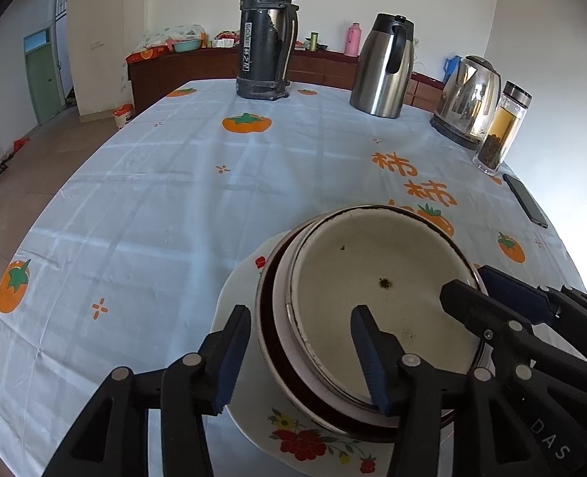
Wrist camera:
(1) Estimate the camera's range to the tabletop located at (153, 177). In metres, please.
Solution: roughly 0.286 metres
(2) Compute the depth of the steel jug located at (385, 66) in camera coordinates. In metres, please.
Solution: roughly 0.420 metres
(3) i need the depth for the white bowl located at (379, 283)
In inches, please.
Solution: roughly 6.0 inches
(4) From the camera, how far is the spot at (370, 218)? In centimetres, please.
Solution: roughly 13.6 centimetres
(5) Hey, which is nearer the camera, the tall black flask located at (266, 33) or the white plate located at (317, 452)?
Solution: the white plate
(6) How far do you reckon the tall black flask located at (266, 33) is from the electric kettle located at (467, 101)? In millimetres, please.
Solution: roughly 493 millimetres
